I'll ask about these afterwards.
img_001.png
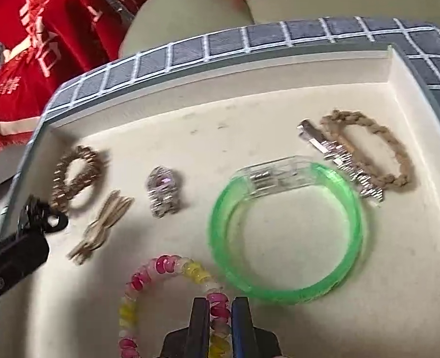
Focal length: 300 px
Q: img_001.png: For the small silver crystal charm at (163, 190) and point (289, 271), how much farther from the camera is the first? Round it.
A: 4 cm.
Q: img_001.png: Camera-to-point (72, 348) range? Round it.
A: 14 cm.
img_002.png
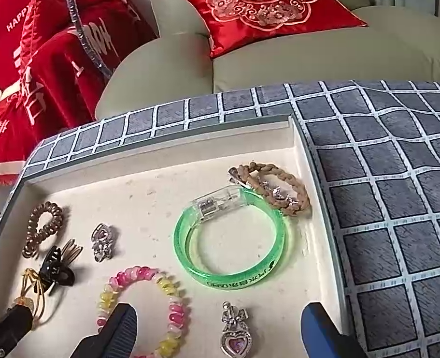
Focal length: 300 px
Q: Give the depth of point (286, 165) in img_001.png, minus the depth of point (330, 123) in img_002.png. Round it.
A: -12 cm.
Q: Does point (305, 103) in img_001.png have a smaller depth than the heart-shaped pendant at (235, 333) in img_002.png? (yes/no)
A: No.
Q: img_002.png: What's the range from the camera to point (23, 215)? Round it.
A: 27 cm.
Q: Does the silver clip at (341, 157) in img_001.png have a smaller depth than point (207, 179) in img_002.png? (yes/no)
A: Yes.
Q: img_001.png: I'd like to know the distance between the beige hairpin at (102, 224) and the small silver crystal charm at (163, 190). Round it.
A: 5 cm.
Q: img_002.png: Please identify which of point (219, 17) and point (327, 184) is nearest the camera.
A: Point (327, 184).
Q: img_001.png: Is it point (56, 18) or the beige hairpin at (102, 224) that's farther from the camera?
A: Point (56, 18).
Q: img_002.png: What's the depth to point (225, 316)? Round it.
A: 16 cm.
